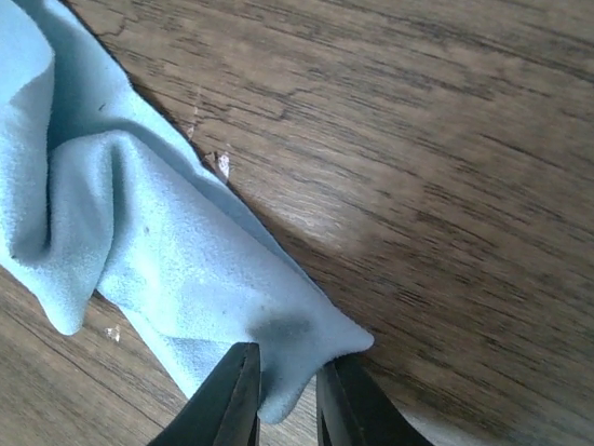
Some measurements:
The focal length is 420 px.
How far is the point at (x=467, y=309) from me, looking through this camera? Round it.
I'd say 0.08 metres.
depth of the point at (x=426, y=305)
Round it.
0.09 metres from the camera.
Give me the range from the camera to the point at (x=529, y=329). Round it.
The depth is 0.08 metres.
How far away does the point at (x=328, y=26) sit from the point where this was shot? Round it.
The depth is 0.08 metres.
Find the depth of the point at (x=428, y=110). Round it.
0.08 metres from the camera.
